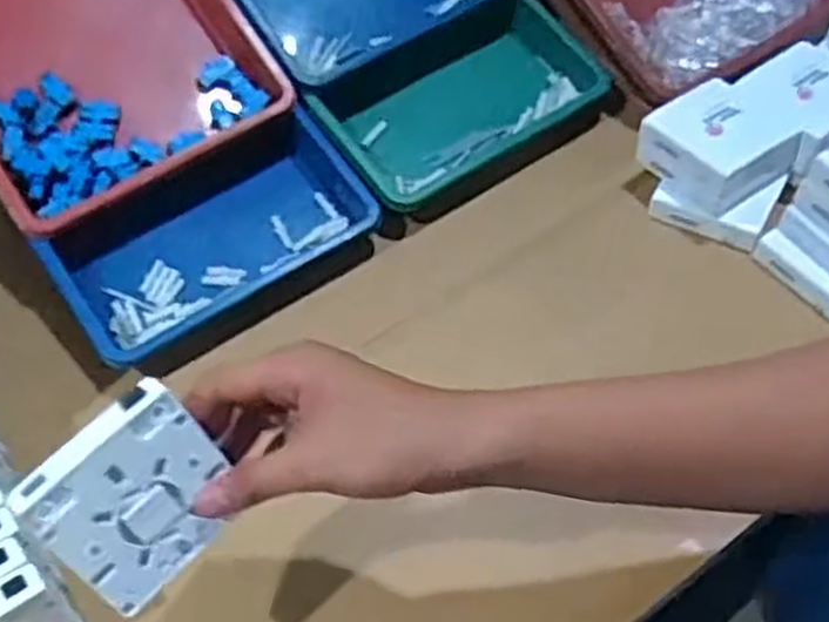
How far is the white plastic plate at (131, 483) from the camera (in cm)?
43.6
